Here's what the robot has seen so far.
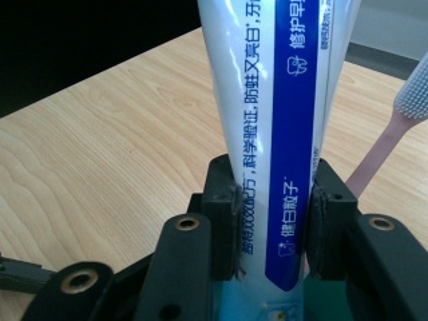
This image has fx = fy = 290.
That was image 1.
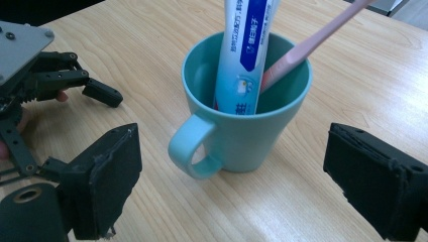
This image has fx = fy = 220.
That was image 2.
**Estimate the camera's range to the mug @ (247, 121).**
125mm.

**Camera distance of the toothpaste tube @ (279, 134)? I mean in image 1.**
75mm.

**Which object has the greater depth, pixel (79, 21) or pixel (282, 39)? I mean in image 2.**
Pixel (79, 21).

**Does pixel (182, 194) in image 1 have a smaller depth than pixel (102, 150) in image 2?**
No.

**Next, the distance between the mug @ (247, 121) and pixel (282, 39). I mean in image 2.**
77mm.

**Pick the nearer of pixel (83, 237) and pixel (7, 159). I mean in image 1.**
Pixel (83, 237).

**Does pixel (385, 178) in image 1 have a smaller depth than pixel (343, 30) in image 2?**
Yes.

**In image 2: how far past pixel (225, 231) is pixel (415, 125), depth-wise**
47mm.

